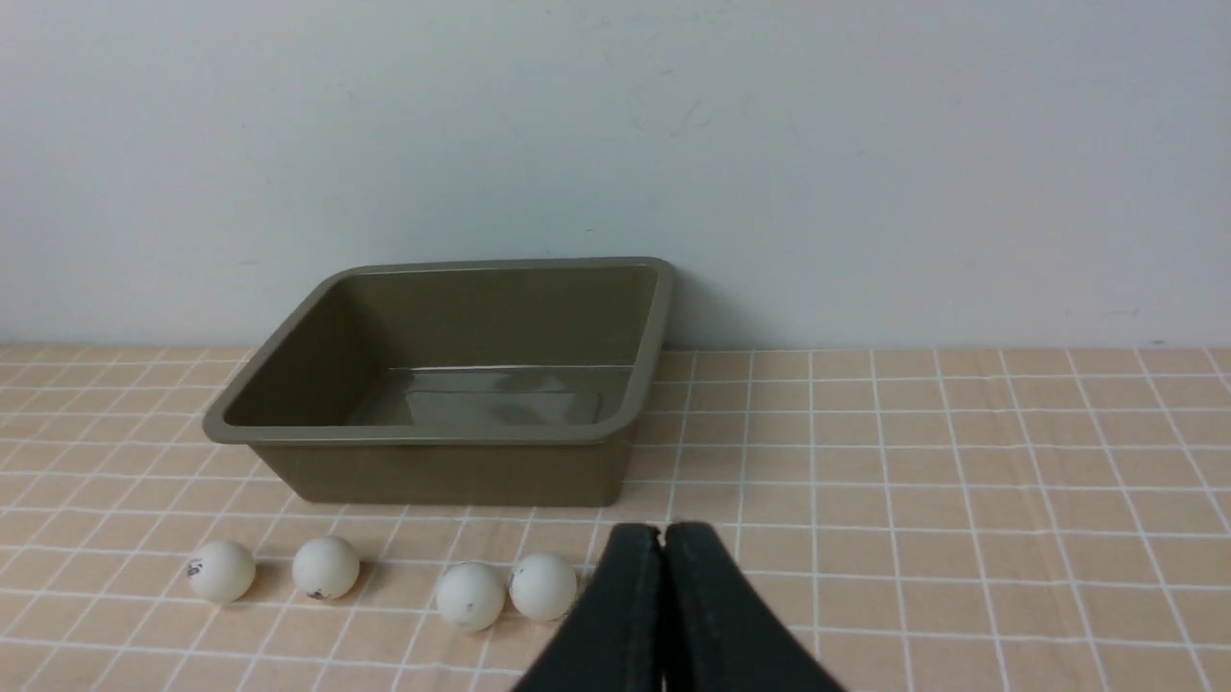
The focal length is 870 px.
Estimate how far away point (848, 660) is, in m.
0.473
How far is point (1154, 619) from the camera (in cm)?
46.4
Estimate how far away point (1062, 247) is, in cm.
62.7
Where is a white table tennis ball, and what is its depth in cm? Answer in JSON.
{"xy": [219, 563], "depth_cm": 56.3}
